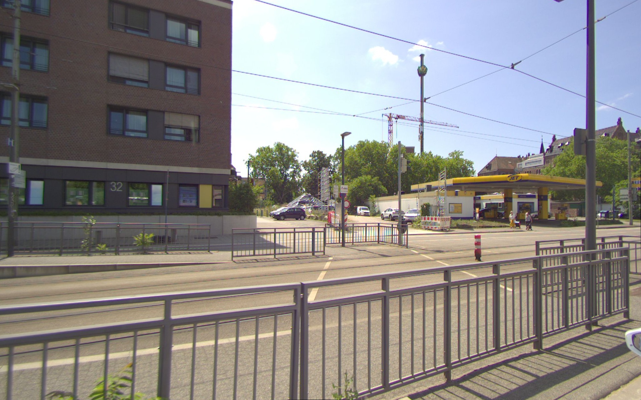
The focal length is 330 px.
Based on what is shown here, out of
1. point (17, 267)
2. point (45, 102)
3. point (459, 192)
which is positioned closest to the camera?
point (17, 267)

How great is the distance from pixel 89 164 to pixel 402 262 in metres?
17.9

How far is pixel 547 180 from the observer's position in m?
43.4

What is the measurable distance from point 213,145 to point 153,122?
11.8 ft

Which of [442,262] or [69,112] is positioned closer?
[442,262]

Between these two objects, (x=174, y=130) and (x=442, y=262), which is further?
(x=174, y=130)

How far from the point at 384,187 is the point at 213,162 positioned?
55582 millimetres

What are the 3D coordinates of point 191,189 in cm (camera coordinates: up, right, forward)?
(80, -826, 2067)

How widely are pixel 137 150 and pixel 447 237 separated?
58.8ft

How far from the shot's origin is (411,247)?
12812 mm

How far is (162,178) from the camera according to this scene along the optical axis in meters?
19.8

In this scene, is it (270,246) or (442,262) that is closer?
(442,262)

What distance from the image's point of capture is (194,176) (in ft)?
67.5

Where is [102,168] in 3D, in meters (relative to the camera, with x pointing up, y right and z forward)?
(1.80, -12.33, 18.39)

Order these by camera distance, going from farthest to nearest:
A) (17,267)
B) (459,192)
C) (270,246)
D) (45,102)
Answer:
(459,192) > (45,102) > (270,246) > (17,267)

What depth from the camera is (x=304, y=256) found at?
34.2ft

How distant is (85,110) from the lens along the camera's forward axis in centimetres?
1803

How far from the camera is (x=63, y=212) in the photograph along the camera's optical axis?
54.8 feet

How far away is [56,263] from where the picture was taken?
805 cm

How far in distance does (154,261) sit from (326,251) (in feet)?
17.6

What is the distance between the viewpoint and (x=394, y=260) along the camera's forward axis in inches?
390

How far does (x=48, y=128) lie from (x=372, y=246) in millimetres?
17816

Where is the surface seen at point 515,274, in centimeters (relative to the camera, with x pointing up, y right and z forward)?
(-162, 451, 770)
